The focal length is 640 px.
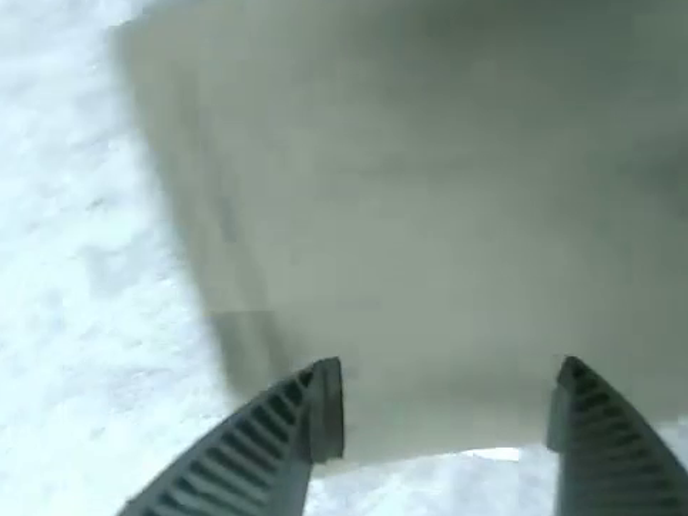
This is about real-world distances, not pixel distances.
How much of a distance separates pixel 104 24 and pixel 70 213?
62mm

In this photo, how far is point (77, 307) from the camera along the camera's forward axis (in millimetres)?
231

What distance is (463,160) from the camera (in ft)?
0.656

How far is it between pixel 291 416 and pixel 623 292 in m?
0.131

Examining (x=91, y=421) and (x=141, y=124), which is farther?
(x=91, y=421)

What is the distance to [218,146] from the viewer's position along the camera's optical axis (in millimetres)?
211

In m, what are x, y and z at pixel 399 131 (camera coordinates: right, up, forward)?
(0.017, 0.039, 0.201)

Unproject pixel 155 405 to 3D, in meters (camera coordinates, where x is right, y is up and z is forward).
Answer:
(-0.067, -0.053, 0.235)

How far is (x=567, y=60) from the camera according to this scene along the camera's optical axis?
0.190 metres

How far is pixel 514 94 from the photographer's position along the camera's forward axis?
0.636 feet

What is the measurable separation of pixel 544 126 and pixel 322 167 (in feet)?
0.231

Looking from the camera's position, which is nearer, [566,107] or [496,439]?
[566,107]

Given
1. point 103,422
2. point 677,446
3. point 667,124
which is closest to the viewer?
point 667,124

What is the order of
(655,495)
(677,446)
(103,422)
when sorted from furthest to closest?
1. (103,422)
2. (677,446)
3. (655,495)

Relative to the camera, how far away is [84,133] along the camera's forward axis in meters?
0.217

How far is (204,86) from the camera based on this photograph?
20.8 centimetres

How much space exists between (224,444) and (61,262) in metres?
0.149

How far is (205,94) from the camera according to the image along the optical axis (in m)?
0.208

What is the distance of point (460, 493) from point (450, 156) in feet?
0.387

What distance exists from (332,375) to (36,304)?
0.492 ft

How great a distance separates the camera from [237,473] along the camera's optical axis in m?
0.098

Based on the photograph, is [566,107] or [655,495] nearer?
[655,495]

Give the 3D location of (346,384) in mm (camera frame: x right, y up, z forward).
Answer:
(1, -44, 222)
